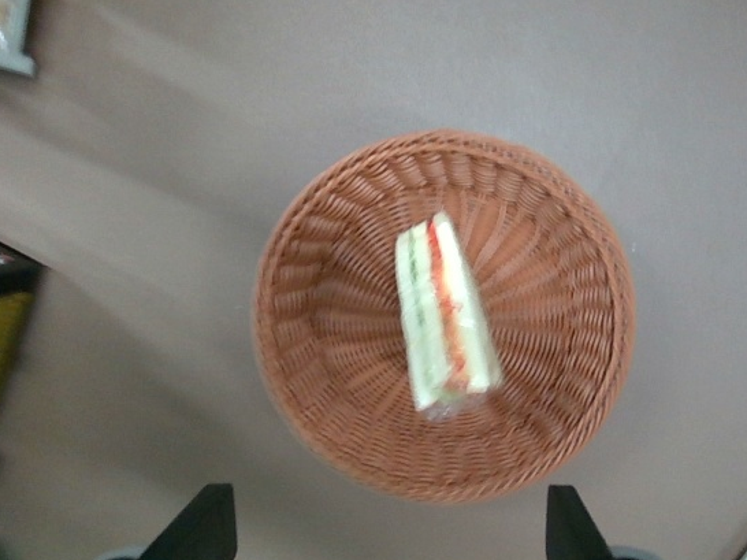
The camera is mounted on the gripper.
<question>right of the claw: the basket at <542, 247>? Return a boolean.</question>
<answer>True</answer>
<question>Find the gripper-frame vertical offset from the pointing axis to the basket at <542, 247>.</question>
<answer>6.7 cm up.</answer>
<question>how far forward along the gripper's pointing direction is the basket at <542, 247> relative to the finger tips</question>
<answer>27.8 cm.</answer>
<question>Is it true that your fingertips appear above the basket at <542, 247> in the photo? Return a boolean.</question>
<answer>False.</answer>
